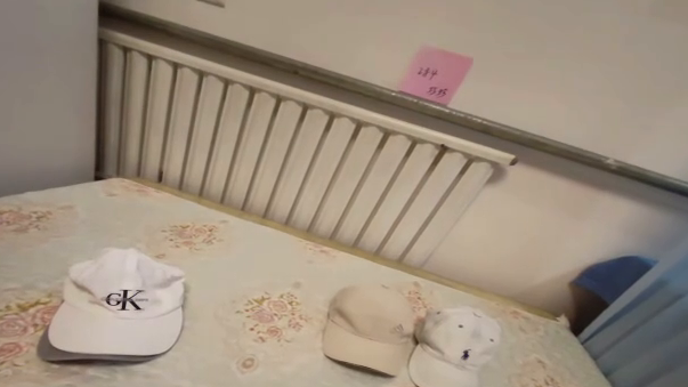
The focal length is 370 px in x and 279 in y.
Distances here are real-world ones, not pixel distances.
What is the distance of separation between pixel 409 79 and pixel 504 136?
1.026 ft

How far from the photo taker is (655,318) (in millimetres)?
811

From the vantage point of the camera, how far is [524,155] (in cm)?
105.9

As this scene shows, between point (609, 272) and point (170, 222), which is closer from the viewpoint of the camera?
point (170, 222)

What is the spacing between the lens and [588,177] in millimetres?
1048

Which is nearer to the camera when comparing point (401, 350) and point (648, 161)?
point (401, 350)

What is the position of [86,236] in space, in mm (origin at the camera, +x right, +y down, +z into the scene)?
(-559, 125, 764)

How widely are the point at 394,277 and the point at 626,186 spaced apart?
678mm

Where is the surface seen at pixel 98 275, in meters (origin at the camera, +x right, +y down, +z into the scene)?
(-0.361, 0.157, 0.499)

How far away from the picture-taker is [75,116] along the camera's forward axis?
3.417 feet

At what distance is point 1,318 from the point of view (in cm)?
46.6

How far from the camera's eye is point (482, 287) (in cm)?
119.5

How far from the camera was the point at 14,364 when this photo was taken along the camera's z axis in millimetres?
393

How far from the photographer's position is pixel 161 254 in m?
0.78

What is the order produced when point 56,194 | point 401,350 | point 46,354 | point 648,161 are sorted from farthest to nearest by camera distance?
point 648,161, point 56,194, point 401,350, point 46,354

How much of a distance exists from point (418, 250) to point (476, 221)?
0.698 feet

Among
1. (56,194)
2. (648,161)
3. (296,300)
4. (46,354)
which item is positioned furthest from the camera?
(648,161)

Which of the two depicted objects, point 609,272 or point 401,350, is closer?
point 401,350

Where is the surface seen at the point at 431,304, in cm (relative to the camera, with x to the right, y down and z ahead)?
(23.2, 38.7, 91.4)

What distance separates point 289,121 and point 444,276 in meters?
0.81

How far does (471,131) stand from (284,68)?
1.771ft

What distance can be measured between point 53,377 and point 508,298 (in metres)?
1.22

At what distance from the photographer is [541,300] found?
116.6 centimetres
